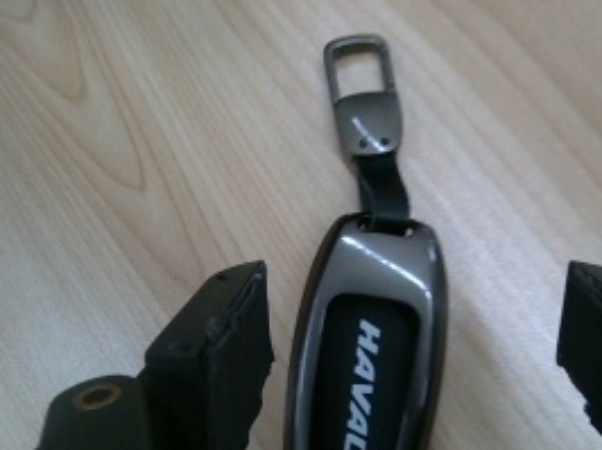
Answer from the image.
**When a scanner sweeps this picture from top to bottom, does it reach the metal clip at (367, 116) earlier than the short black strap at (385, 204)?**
yes

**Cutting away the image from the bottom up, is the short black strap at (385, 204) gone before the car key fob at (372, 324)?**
no

